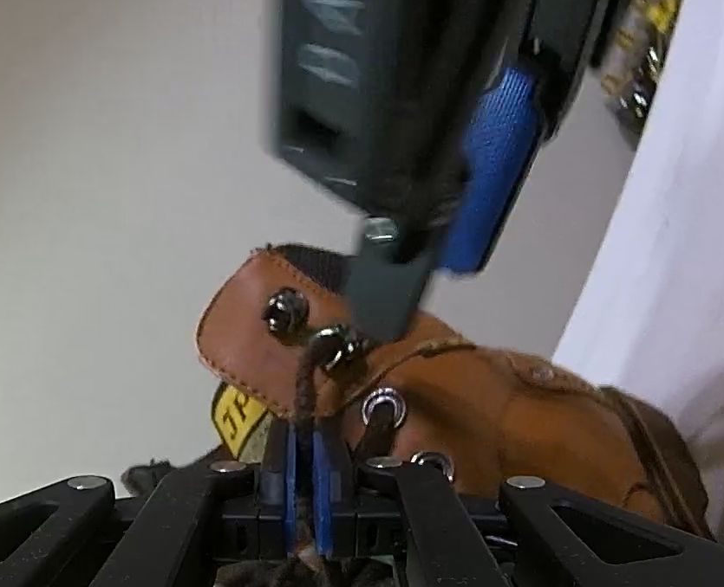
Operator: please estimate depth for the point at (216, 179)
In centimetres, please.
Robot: 171 cm.
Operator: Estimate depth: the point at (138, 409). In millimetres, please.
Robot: 1629 mm.
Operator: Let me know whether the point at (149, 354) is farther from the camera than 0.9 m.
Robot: Yep.
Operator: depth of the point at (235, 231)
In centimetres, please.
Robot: 170 cm.
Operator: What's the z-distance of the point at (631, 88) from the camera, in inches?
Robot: 66 in.
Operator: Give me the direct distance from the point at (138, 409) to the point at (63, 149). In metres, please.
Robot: 0.77 m.
